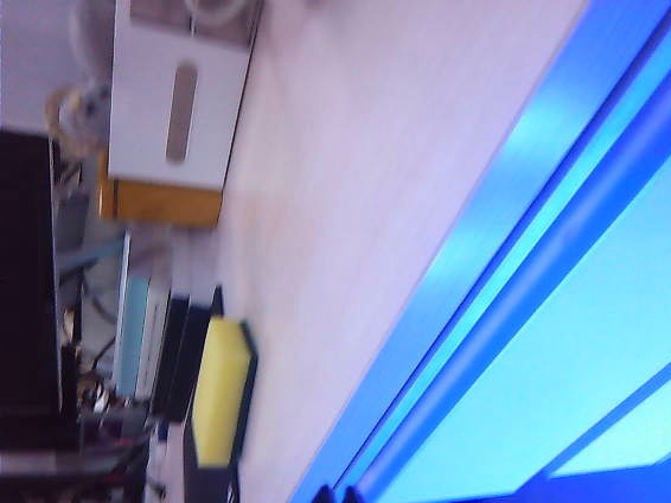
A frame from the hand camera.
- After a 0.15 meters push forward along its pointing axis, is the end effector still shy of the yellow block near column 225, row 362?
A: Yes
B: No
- A
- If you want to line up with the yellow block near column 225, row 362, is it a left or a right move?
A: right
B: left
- B
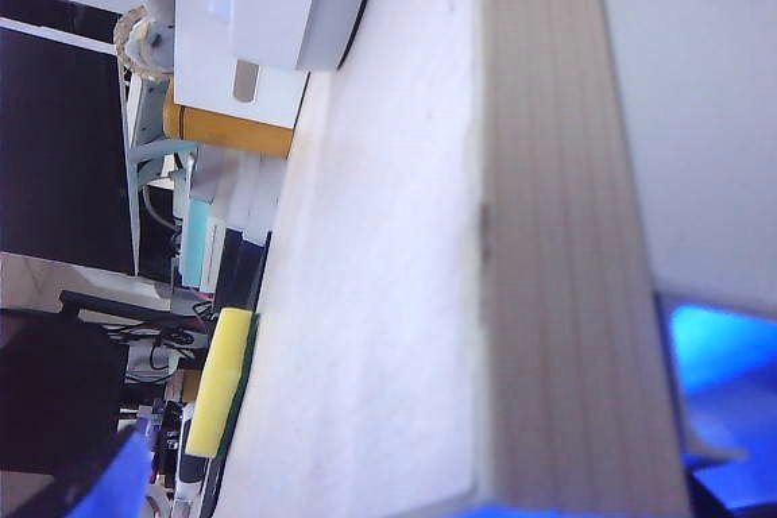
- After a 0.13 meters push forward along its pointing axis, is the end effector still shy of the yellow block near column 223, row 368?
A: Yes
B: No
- A
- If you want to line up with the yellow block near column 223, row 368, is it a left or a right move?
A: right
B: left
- B
